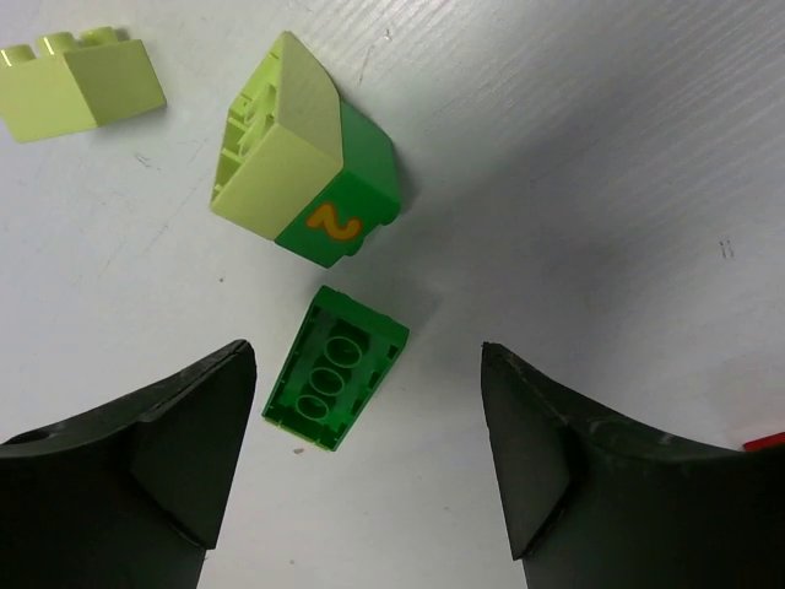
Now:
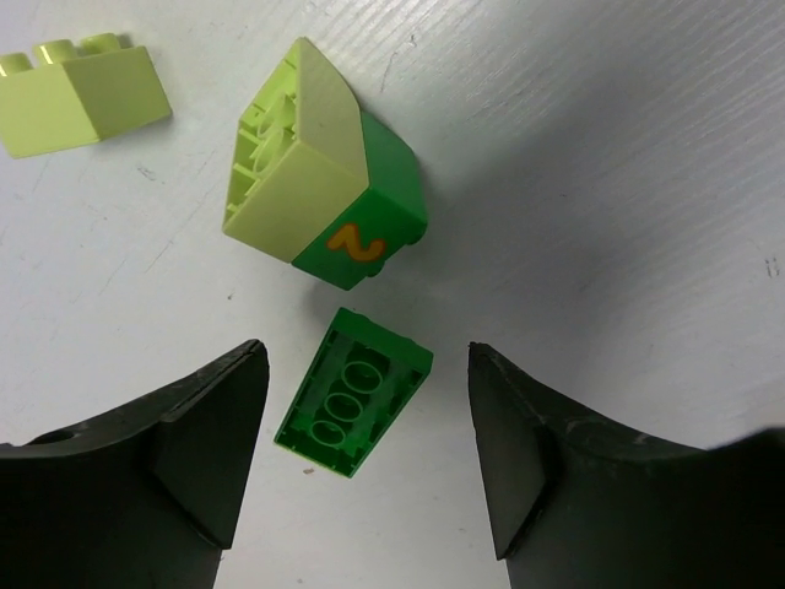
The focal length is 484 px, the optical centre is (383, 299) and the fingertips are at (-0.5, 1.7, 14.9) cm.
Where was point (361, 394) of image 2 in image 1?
[342, 368]
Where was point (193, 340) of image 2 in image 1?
[187, 321]
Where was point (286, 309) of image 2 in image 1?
[274, 288]
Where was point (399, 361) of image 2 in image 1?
[377, 336]
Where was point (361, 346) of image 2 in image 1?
[342, 322]
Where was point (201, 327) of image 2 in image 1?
[195, 307]
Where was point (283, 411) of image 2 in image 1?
[271, 385]
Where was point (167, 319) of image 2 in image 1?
[163, 301]
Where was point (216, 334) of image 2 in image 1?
[209, 316]
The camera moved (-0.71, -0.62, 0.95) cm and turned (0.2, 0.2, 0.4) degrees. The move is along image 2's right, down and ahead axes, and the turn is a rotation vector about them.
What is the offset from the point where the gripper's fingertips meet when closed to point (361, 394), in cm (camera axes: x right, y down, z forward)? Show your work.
In image 1: (342, 368)
Lens distortion: small
Corrected for the turn = (342, 368) rotated by (-0.2, -0.2, -0.4) degrees = (341, 370)
Shift in y = 370 - 394 = -24 px
Pixels from centre = 370 - 299 = 71 px
Depth = (focal length * move down - pixels from centre * move ahead) / shift = (484 * (-0.62) - 71 * 0.95) / (-24) = (-300.08 - 67.45) / (-24) = -367.53 / (-24) = 15.3 cm
Right of the camera = (x - centre x) * depth / focal length = (361 - 383) * 15.3 / 484 = -0.7 cm
Down from the camera = (y - centre y) * depth / focal length = (394 - 299) * 15.3 / 484 = 3.0 cm
From the fingertips = (right, down, depth) - fingertips = (-0.7, 3.0, 15.3) - (-0.5, 1.7, 14.9) = (-0.2, 1.3, 0.4) cm
Would the fingertips close on that exact spot? maybe
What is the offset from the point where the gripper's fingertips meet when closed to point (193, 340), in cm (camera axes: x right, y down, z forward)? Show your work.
In image 1: (187, 321)
Lens distortion: small
Corrected for the turn = (187, 321) rotated by (-0.2, -0.2, -0.4) degrees = (185, 324)
Shift in y = 324 - 340 = -16 px
Pixels from centre = 324 - 299 = 25 px
Depth = (focal length * move down - pixels from centre * move ahead) / shift = (484 * (-0.62) - 25 * 0.95) / (-16) = (-300.08 - 23.75) / (-16) = -323.83 / (-16) = 20.2 cm
Right of the camera = (x - centre x) * depth / focal length = (193 - 383) * 20.2 / 484 = -7.9 cm
Down from the camera = (y - centre y) * depth / focal length = (340 - 299) * 20.2 / 484 = 1.7 cm
From the fingertips = (right, down, depth) - fingertips = (-7.9, 1.7, 20.2) - (-0.5, 1.7, 14.9) = (-7.4, 0.0, 5.3) cm
Would the fingertips close on that exact spot? no
